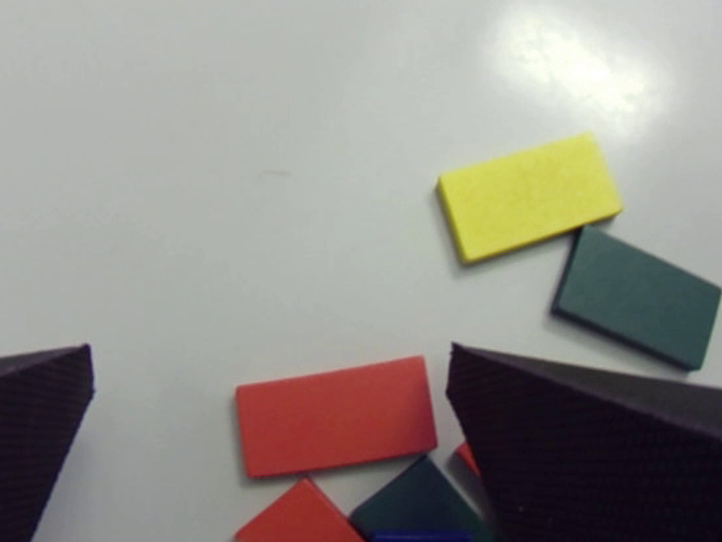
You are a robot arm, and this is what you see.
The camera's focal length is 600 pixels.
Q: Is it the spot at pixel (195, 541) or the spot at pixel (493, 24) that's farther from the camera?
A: The spot at pixel (493, 24).
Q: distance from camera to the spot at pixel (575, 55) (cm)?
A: 14.7 cm.
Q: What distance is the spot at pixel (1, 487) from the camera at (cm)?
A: 7.1 cm.
